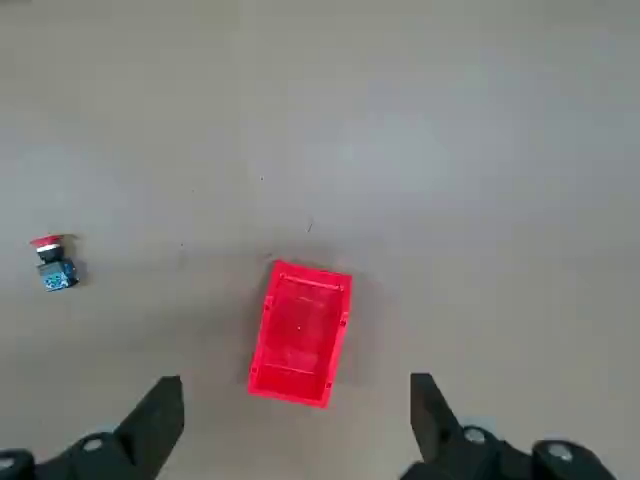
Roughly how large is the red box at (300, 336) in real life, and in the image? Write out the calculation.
Real size ≈ 17.8 cm
Endpoints: (287, 400), (314, 269)
Size in pixels = √((314 - 287)² + (400 - 269)²) = 134 px
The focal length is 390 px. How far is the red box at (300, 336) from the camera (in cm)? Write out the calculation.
Depth = focal length · real size / size in pixels = 390 · 17.8 / 134 = 51.8 cm
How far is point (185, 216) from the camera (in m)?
0.58
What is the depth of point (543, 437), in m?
0.61
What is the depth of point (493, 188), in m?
0.57
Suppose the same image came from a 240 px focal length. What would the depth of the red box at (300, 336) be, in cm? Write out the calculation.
Depth = focal length · real size / size in pixels = 240 · 17.8 / 134 = 31.9 cm
